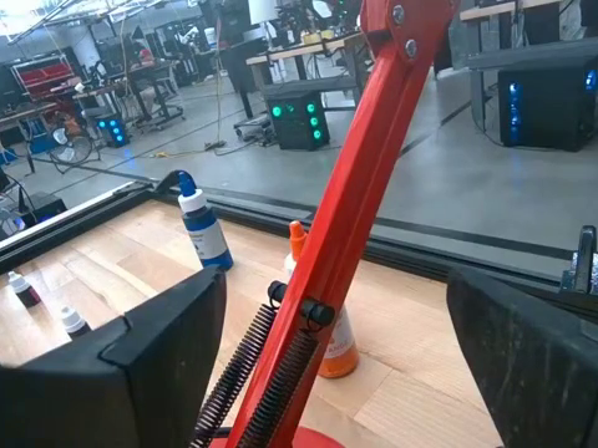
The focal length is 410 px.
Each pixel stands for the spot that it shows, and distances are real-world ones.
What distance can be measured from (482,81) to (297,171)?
151.1cm

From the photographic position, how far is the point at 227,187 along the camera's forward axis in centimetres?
324.7

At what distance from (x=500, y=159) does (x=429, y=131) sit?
86.8 cm

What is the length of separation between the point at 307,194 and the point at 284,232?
2295mm

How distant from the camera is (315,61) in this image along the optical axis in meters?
3.29

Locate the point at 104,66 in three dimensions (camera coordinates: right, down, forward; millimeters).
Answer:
(-1920, -1553, 3972)

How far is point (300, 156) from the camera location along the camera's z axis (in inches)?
135.77

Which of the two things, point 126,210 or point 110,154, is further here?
point 110,154

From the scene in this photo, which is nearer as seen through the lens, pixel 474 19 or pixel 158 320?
pixel 158 320

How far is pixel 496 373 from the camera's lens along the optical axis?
0.273 feet

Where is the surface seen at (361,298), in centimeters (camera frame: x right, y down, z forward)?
(5.6, 6.5, 35.7)

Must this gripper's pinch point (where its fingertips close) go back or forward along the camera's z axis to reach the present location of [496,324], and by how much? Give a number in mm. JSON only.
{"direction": "back", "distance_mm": 27}

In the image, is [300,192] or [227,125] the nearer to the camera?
[300,192]

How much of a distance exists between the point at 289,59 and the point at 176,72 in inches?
54.70

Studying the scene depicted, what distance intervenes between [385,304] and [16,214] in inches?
105.35

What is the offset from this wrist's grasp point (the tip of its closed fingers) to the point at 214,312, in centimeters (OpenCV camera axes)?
(-3.2, 0.3, -1.3)

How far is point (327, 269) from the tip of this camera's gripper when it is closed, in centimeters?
1.2

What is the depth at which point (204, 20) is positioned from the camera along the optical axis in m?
4.03

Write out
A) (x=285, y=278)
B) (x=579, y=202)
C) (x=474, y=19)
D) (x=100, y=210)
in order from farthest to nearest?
1. (x=474, y=19)
2. (x=579, y=202)
3. (x=100, y=210)
4. (x=285, y=278)

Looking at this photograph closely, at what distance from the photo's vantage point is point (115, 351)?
0.207 ft

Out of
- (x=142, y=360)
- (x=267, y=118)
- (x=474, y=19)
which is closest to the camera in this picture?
(x=142, y=360)

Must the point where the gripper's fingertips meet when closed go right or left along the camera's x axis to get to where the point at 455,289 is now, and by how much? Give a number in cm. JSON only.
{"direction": "right", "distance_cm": 2.8}

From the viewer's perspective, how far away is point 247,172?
3.42 metres

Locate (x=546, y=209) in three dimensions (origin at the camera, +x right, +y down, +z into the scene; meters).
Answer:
(1.196, -0.069, 1.927)

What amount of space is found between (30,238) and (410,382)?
698 mm

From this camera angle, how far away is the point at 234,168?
3.58 metres

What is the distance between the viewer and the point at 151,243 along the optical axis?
0.59 meters
